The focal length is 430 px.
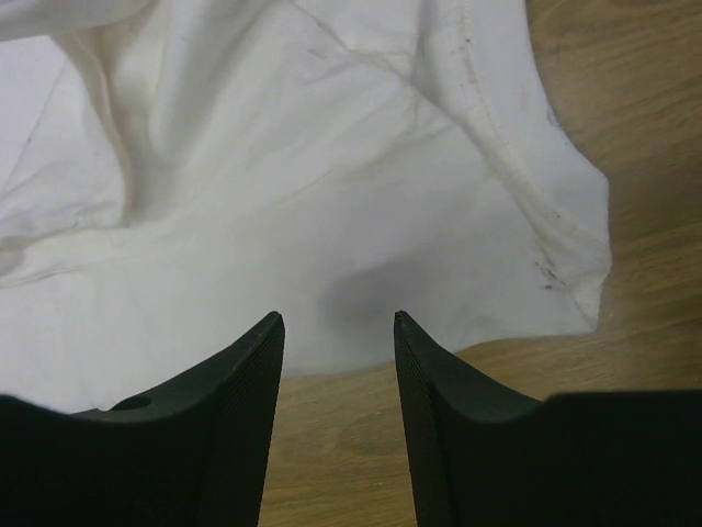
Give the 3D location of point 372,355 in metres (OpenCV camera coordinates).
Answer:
(0.008, 0.040, 0.192)

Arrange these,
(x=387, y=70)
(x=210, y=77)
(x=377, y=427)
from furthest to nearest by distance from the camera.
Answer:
1. (x=377, y=427)
2. (x=210, y=77)
3. (x=387, y=70)

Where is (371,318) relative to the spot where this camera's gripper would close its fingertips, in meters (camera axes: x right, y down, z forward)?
(0.014, 0.004, 0.041)

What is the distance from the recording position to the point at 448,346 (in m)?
0.177

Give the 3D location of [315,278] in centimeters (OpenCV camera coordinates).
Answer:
(-1.8, 0.6, 19.5)

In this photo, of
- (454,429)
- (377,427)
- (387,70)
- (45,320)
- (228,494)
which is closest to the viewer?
(454,429)

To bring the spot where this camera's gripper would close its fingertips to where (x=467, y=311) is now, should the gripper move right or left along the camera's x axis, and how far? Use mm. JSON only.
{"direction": "right", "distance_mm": 51}

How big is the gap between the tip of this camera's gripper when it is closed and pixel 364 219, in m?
0.055

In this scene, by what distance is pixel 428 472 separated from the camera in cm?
8.3

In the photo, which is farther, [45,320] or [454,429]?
[45,320]

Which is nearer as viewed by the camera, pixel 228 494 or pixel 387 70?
pixel 228 494

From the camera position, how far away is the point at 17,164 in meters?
0.218

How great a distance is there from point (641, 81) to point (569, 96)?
24 mm

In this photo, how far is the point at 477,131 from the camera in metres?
0.161

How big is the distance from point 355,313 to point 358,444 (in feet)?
0.238

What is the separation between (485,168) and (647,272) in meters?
0.079

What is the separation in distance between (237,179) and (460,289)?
4.35 inches

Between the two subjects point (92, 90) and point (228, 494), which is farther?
point (92, 90)

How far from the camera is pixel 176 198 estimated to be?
0.204 metres

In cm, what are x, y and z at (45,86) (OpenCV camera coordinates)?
(-15.1, -8.8, 20.9)

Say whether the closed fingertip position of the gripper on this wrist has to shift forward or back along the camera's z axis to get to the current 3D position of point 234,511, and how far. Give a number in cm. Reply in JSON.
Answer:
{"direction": "back", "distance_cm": 6.0}

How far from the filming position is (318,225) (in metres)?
0.193

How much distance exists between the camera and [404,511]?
0.219m

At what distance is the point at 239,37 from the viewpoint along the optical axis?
0.576 ft

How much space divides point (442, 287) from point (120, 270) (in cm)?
16.0

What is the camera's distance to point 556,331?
0.533 feet

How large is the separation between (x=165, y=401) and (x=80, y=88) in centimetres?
19.1
